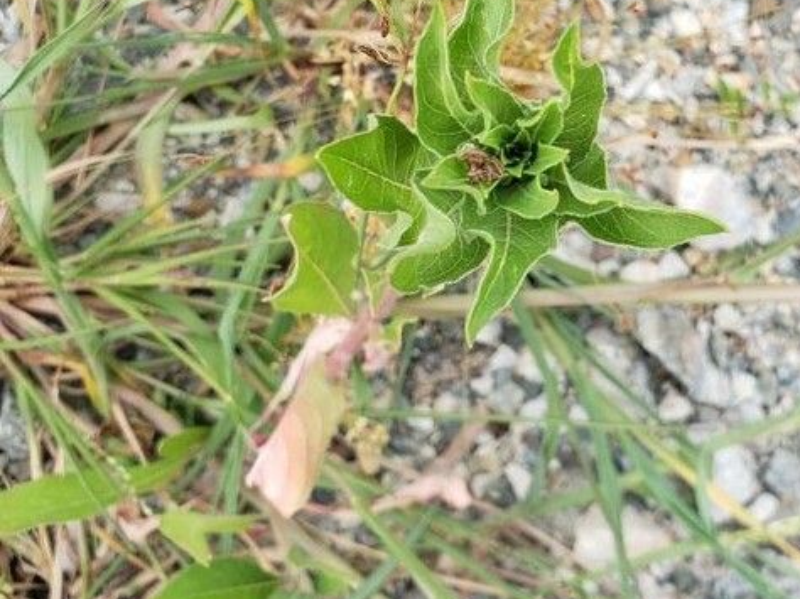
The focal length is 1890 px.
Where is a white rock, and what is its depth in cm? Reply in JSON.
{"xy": [605, 542], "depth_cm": 73.9}
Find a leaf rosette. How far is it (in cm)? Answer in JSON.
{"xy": [493, 159], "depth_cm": 51.2}
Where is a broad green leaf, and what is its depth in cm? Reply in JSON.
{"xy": [488, 9], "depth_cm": 52.3}
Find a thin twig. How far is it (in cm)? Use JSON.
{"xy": [726, 292], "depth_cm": 71.4}
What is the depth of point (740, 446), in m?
0.752
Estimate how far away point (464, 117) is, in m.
0.522
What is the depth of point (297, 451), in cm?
63.6
